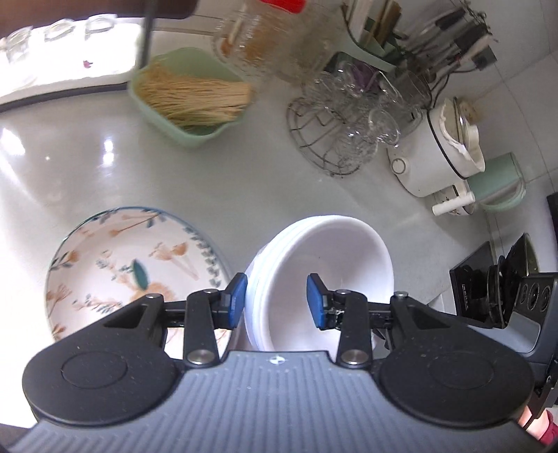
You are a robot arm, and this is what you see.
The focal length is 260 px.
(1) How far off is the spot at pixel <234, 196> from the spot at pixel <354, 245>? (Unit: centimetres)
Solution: 18.8
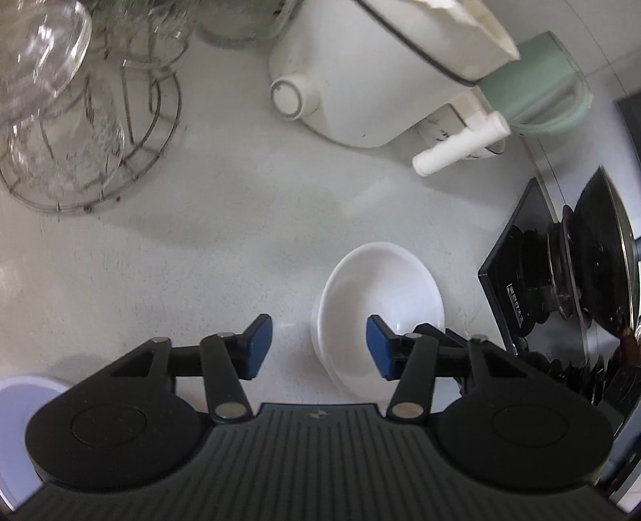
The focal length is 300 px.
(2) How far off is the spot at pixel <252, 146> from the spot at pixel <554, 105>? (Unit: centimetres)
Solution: 49.5
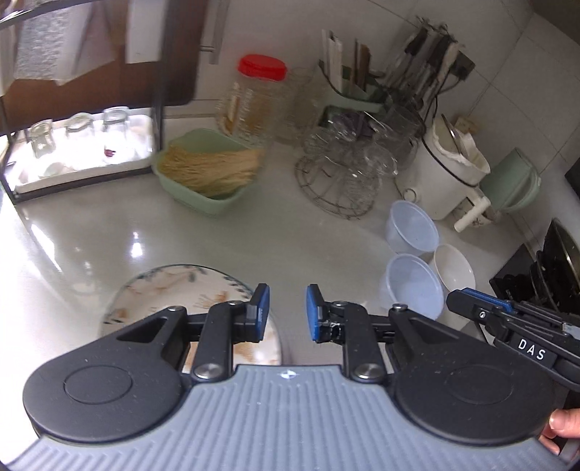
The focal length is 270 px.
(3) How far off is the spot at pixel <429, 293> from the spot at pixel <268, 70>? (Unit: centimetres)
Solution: 46.7
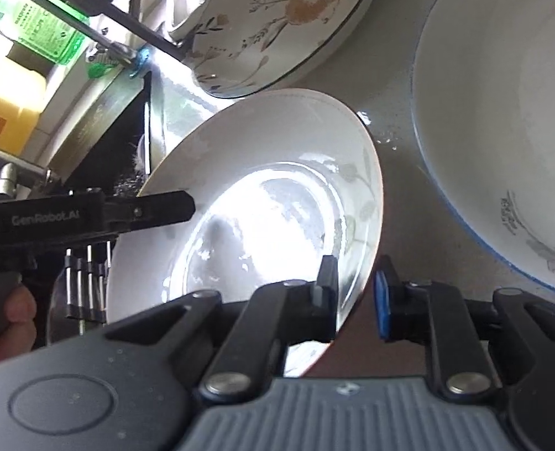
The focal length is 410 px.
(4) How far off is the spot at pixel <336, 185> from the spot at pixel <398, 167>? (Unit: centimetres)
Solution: 5.5
